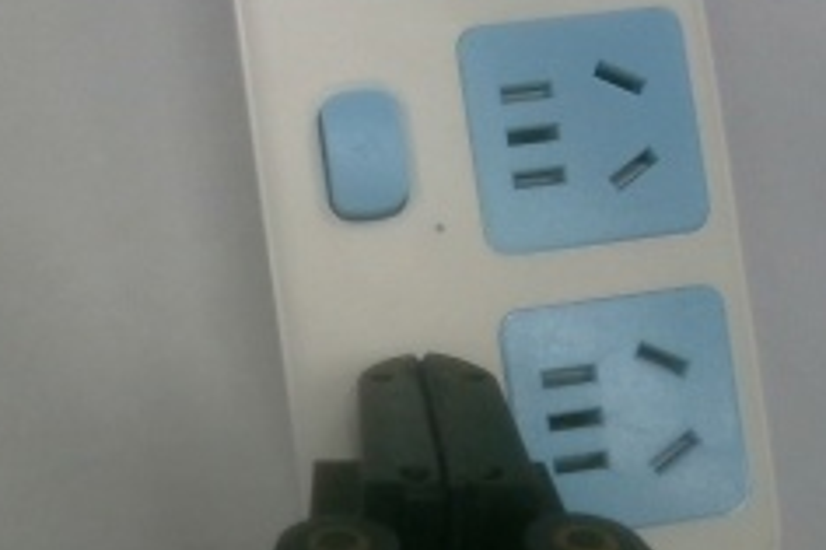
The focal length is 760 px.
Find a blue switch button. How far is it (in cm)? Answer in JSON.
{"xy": [365, 155], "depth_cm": 10.8}
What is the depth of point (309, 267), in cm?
10.9
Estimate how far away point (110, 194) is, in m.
0.135
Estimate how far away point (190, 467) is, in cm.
13.5
